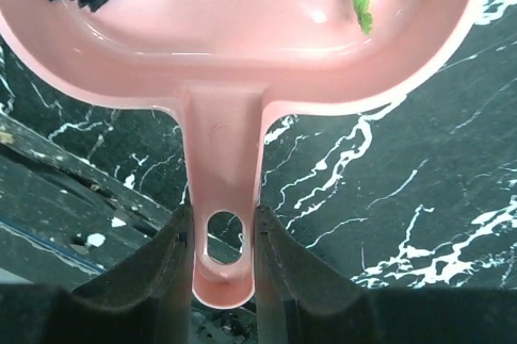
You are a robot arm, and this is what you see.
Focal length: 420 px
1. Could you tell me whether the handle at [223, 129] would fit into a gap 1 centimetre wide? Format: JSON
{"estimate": false}
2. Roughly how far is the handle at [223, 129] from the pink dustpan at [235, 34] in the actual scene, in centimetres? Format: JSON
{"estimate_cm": 3.5}
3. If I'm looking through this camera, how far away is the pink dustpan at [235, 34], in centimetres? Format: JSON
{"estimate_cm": 14.6}
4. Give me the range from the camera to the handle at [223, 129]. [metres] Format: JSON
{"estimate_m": 0.139}
